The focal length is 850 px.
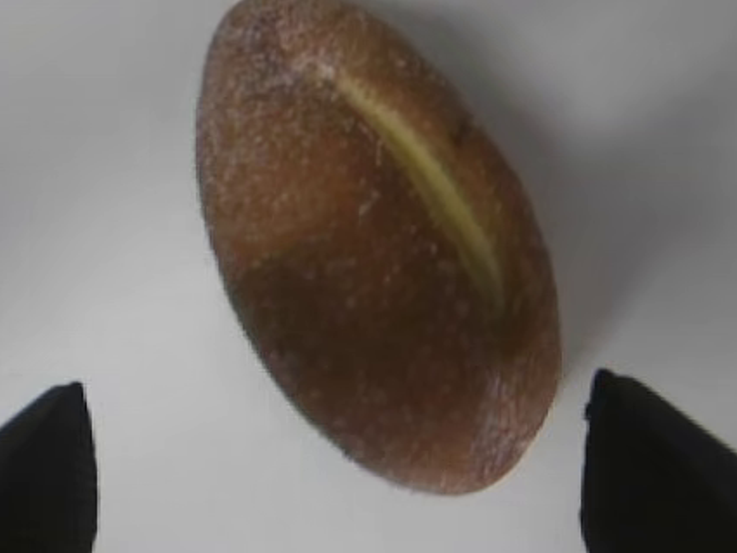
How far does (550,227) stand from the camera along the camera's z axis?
0.220m

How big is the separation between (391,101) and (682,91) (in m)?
0.088

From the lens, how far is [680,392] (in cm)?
22.4

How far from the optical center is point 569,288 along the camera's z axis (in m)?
0.222

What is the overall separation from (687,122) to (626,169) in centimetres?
1.9

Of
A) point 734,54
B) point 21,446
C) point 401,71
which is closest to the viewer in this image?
point 21,446

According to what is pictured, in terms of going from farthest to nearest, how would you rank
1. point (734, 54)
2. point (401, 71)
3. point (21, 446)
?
point (734, 54) → point (401, 71) → point (21, 446)

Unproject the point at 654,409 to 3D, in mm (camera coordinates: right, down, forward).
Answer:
(35, 17, 107)

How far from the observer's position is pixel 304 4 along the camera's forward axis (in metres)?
0.176

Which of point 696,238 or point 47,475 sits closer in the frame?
point 47,475

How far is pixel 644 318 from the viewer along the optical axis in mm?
222

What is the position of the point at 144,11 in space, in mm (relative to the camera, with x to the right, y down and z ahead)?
(-57, -68, 215)

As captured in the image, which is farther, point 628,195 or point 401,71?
point 628,195

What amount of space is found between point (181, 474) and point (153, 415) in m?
0.018

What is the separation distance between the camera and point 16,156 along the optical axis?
0.722 feet

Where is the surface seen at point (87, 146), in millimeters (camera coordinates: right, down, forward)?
(-73, -34, 219)

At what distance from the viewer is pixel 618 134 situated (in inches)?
8.53

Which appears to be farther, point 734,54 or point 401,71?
point 734,54

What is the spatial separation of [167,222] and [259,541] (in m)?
0.089

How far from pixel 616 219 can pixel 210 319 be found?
10.8 cm

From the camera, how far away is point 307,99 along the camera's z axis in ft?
0.564

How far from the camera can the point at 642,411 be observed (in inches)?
4.18

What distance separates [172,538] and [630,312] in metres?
0.135
